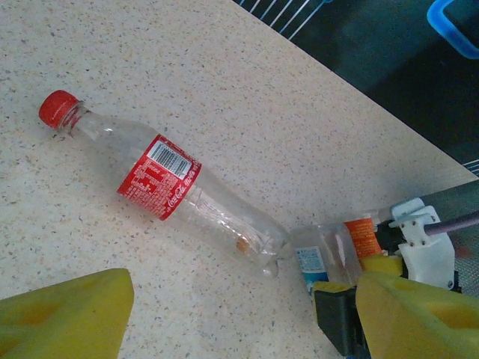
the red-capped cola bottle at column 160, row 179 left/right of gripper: left
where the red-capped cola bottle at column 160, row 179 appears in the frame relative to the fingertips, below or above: above
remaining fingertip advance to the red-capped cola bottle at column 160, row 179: 5.2 in
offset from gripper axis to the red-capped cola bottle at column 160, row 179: left 2.6 in and down 1.2 in
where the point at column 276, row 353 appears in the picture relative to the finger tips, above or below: below
